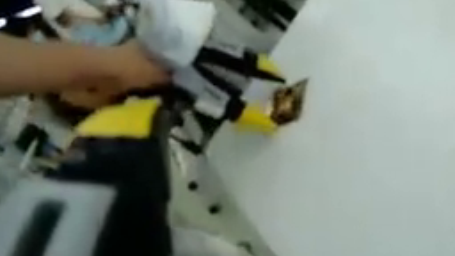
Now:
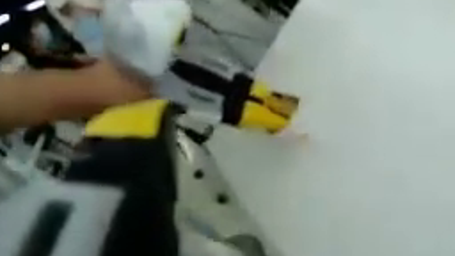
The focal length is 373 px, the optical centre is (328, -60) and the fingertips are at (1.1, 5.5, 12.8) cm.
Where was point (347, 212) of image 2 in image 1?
[346, 214]
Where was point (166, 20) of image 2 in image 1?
[195, 15]
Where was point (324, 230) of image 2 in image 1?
[323, 232]
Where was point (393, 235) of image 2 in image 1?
[392, 236]
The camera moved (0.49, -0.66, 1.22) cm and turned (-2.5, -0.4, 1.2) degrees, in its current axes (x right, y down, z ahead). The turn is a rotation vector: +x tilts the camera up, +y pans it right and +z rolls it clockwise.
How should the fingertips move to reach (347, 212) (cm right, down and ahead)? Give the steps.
In image 1: (346, 214)
Lens distortion: large, but it mostly cancels out here
Without the rotation = (346, 214) rotated by (2.5, 0.4, -1.2) degrees = (353, 189)
Shift in y = 189 - 212 = -23 px
Pixels from centre = 189 - (-60) = 249 px
Depth = (focal length · move down - pixels from centre · move ahead) / shift = (373 · (-0.66) - 249 · 1.22) / (-23) = (-246.18 - 303.78) / (-23) = -549.96 / (-23) = 23.9 cm
Right of the camera ≈ 1.5 cm
Down from the camera ≈ 21.8 cm
Offset = (right, down, depth) - fingertips = (1.5, 21.8, 23.9) - (1.1, 5.5, 12.8) = (0.4, 16.3, 11.1) cm
Would closing now pinch that exact spot? no
